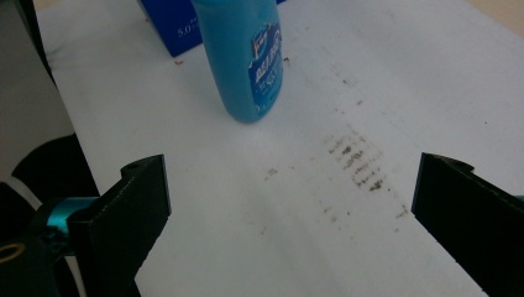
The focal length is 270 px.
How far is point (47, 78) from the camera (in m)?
0.39
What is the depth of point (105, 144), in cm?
30.4
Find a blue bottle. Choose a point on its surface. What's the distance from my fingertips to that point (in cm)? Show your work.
Where the fingertips would meet: pixel (282, 163), depth ≈ 11.2 cm
Blue bottle: pixel (239, 22), depth ≈ 19.3 cm
Forward = object depth − fingertip depth = 19.3 − 11.2 = 8.1 cm
Right of the fingertips ≈ -2.5 cm
Down from the fingertips ≈ -9.7 cm
Distance = √(forward² + right² + down²) = √(8.1² + (-2.5)² + (-9.7)²) = 12.9 cm
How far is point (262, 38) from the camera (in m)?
0.22
